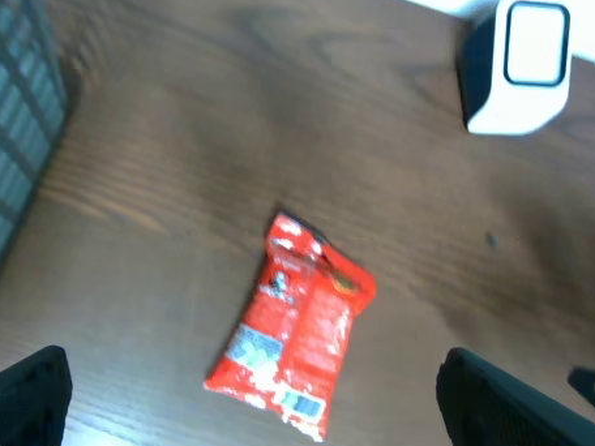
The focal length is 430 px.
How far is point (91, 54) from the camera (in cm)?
43.3
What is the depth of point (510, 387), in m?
0.073
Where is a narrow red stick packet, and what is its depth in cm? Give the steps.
Location: (278, 368)
Endpoints: (265, 408), (333, 248)
Apparent size = √((333 - 265)² + (408 - 248)²) = 174 px
Physical size ≈ 15.8 cm
Distance from the camera = focal length · physical size / apparent size = 430 · 15.8 / 174 = 39.0 cm
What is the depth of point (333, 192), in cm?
43.8
